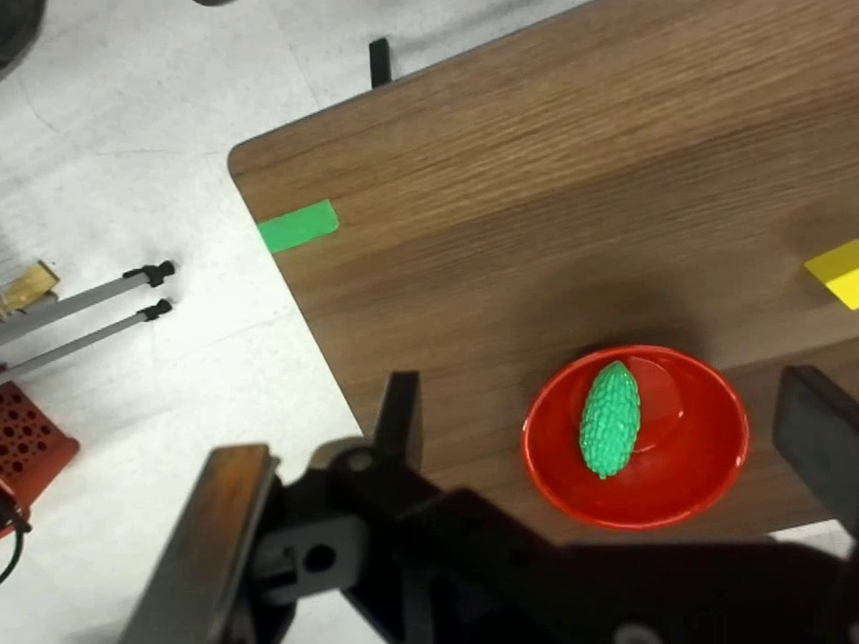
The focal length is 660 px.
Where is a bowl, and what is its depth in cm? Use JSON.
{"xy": [681, 472], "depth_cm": 52.0}
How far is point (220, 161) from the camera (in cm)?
116.3
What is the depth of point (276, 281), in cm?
125.4
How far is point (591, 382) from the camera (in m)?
0.510
